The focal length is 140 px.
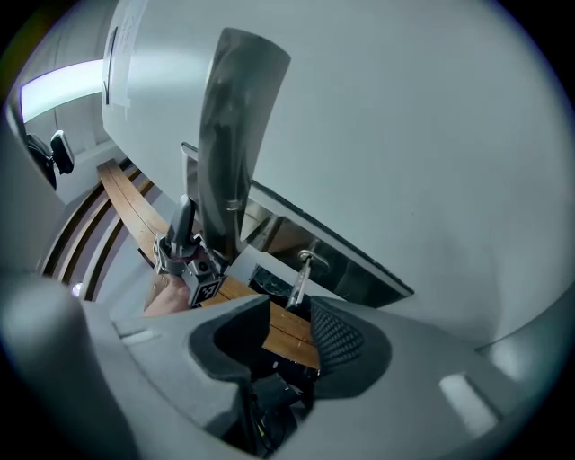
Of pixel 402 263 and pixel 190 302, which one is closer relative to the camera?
pixel 402 263

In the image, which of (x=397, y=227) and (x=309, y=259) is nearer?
(x=397, y=227)

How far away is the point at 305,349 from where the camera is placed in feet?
1.220

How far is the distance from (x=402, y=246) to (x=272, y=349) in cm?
46.1

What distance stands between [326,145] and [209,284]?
246 mm

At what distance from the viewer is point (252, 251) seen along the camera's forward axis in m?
0.200

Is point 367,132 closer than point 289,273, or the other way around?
point 367,132

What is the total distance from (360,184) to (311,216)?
5.1 cm

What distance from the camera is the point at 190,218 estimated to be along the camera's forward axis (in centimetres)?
18.0

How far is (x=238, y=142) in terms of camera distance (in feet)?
0.174

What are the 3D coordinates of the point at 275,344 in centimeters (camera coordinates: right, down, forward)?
(-4.2, 37.0, 35.6)

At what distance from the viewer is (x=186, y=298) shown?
186 mm

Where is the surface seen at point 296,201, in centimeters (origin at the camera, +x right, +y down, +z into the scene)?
(0.8, -2.5, 12.2)

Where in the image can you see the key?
(301,275)

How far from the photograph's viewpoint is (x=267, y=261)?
7.92 inches

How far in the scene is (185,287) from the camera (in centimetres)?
19.0

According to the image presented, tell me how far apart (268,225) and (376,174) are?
10.6 cm

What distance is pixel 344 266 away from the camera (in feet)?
0.445
